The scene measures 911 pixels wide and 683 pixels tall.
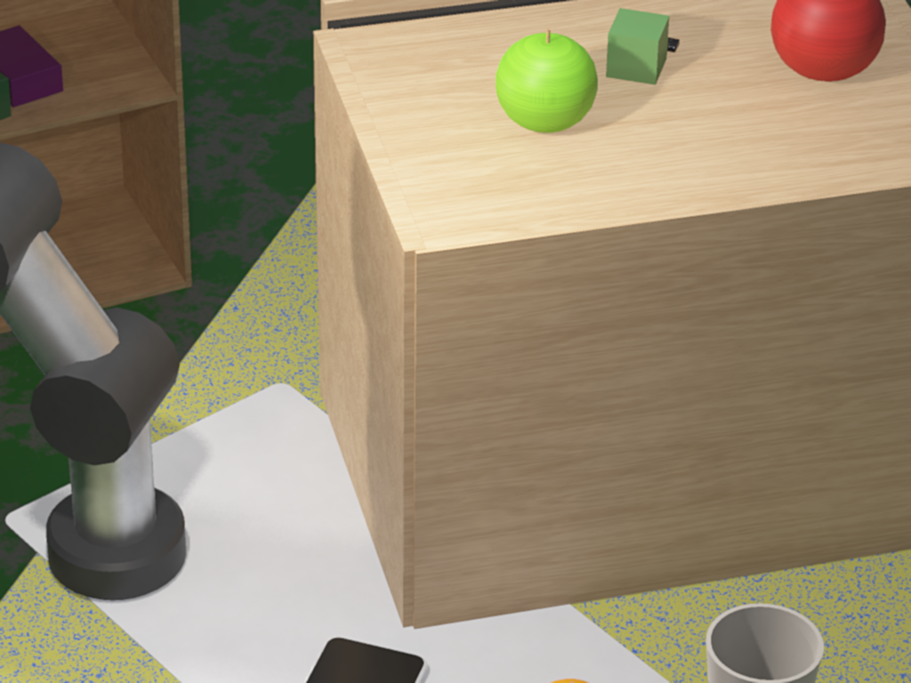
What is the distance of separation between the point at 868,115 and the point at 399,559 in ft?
1.469

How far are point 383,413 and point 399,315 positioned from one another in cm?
12.5

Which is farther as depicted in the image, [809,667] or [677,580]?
[677,580]

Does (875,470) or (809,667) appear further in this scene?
(875,470)

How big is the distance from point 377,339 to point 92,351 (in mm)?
195

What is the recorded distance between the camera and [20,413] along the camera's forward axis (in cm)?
381.6

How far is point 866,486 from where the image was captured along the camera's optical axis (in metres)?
2.256

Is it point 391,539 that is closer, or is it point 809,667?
point 809,667

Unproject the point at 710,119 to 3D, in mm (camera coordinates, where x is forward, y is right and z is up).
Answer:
(2161, 175, 152)

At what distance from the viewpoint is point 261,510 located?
2.330 m

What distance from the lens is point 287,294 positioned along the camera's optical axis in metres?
2.546

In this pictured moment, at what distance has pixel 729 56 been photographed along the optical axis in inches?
87.65

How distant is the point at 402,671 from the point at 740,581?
26.5cm

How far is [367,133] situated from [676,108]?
21.5 cm

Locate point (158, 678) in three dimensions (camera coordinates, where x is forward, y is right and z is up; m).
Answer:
(2.187, -0.206, -0.234)

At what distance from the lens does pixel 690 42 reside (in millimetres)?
2241

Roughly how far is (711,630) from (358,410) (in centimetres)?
35.0

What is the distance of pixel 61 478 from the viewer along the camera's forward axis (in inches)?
146.42

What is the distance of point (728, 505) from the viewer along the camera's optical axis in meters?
2.233

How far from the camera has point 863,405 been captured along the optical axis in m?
2.207

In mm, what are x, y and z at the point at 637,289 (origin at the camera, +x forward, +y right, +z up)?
(2095, 121, 35)
